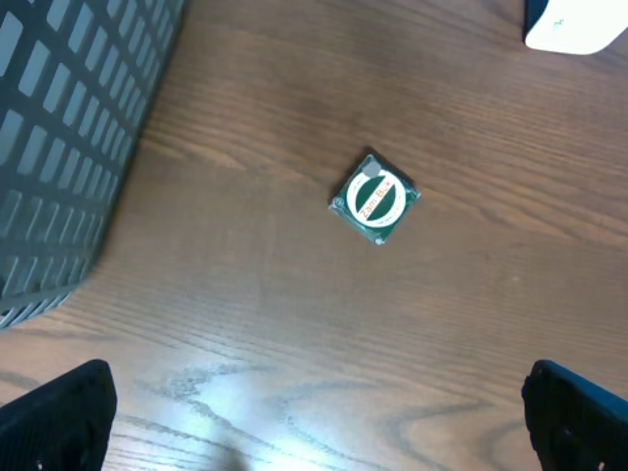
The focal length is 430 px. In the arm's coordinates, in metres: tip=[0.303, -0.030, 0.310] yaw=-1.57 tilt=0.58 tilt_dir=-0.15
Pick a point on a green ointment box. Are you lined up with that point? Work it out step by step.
Green ointment box: pixel (378, 195)
Going straight down, the gripper lands at: (279, 306)
Gap right in the image ≈ 0.090 m
Gap up in the image ≈ 0.107 m
Image right, in the arm's axes = (cos(yaw), sin(yaw)) = (cos(-1.57), sin(-1.57)) = (0.001, -1.000)
Image up, in the arm's axes = (-sin(yaw), cos(yaw)) = (1.000, 0.001)
Move = gap right × image right + gap up × image up = 0.090 × (0.001, -1.000) + 0.107 × (1.000, 0.001) = (0.107, -0.090) m
Goal = tip + move = (0.303, -0.030) + (0.107, -0.090) = (0.410, -0.120) m
Distance to move = √(0.107² + (-0.090)²) = 0.140 m
Lined up (within 0.02 m)? 0.140 ≥ 0.02, so no
